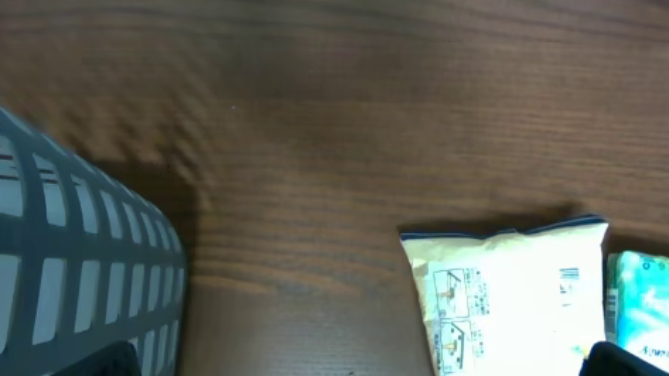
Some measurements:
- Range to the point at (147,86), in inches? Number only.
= 14.1
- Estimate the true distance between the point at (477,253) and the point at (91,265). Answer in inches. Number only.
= 8.5
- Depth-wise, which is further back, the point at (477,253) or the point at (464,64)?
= point at (464,64)
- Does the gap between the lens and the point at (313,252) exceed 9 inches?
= Yes
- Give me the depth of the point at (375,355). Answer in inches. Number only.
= 12.3
